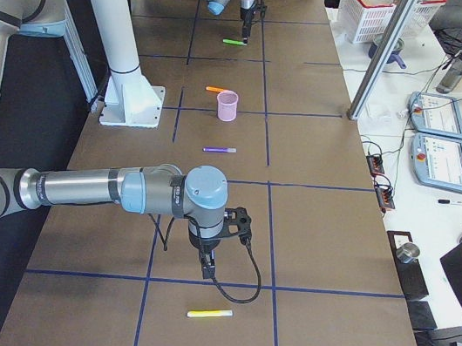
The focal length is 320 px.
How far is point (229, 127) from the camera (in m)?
1.41
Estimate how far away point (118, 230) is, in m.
1.12
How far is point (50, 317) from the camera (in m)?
0.96
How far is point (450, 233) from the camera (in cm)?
123.2
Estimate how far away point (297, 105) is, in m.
1.50
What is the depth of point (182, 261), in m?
1.06
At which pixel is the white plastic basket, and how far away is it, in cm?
(364, 10), 180.6 cm
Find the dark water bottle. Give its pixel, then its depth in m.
(455, 68), 1.643 m
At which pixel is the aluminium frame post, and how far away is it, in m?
(354, 112), 1.411 m
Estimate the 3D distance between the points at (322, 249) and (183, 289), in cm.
48.2
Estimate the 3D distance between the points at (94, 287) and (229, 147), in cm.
73.0
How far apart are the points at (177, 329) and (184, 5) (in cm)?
192.3
